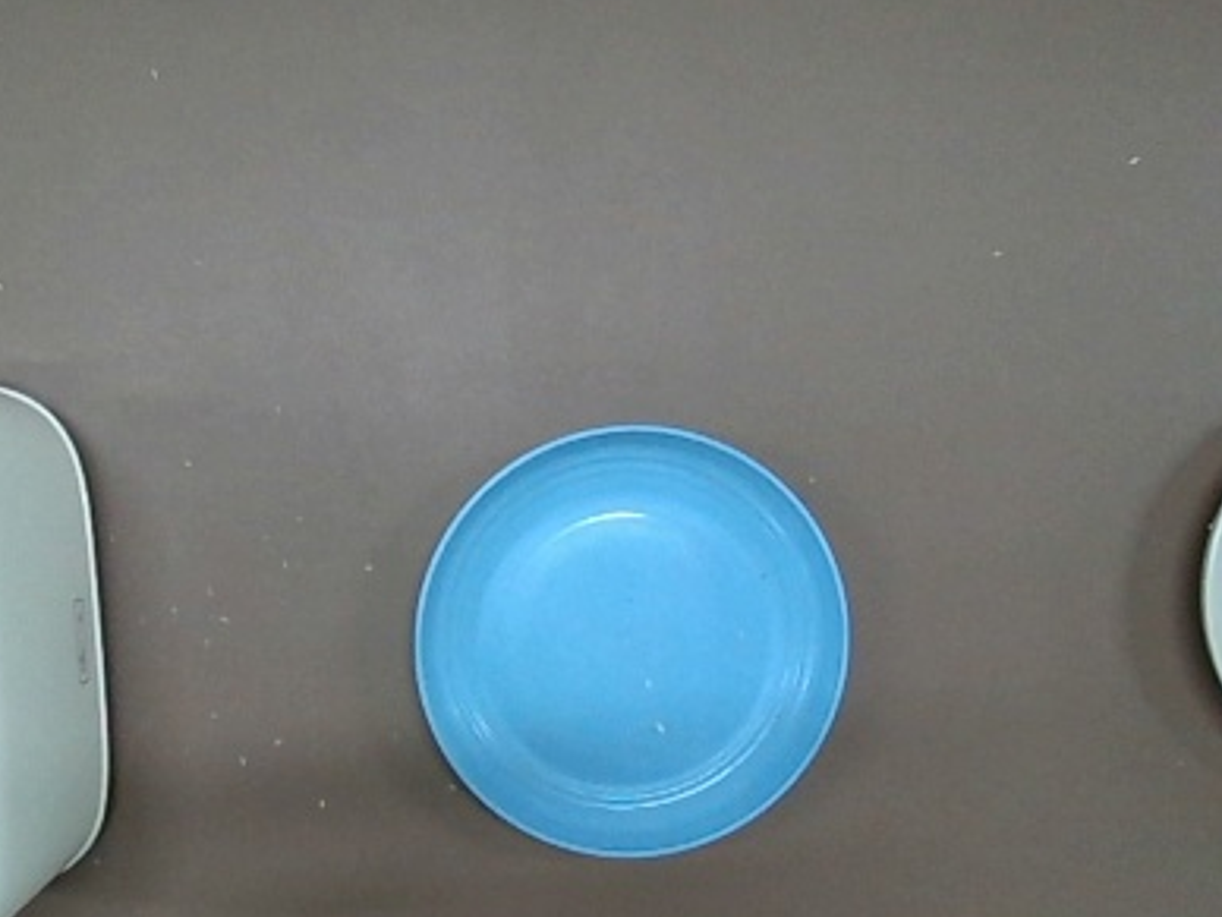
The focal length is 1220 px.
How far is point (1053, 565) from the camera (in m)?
0.579
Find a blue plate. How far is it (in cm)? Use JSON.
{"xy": [631, 609], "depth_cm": 57.3}
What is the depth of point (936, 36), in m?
0.555
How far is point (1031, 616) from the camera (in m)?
0.581
